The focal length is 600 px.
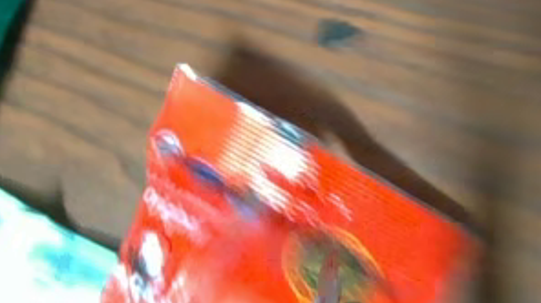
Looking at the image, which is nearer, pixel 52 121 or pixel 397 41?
pixel 397 41

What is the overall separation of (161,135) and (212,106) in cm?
2.1

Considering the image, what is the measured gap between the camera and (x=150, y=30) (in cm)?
23.8

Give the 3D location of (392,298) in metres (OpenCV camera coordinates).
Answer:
(0.039, 0.047, 0.187)

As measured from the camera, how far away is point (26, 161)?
0.831 feet

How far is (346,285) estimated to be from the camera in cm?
18.6

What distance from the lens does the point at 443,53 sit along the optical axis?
0.21 meters

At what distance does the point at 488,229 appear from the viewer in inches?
7.94

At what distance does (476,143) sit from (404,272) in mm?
53

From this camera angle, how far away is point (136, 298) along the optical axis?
0.20 m

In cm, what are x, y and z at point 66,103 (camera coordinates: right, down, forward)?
(-8.3, -2.0, 24.8)

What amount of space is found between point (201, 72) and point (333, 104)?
0.05 m

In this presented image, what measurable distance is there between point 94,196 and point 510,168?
160mm

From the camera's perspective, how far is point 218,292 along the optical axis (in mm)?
186

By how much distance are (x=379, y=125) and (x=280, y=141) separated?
0.129ft

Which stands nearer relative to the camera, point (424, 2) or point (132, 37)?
point (424, 2)

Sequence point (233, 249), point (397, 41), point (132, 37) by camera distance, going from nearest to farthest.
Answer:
point (233, 249), point (397, 41), point (132, 37)

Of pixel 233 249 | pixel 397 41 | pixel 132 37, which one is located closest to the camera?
pixel 233 249

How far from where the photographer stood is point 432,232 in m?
0.19

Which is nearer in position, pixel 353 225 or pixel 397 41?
pixel 353 225

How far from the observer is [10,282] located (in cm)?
23.0

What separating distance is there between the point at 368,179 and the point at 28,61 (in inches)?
6.01

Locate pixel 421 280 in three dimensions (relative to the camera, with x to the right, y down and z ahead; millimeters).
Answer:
(49, 41, 189)
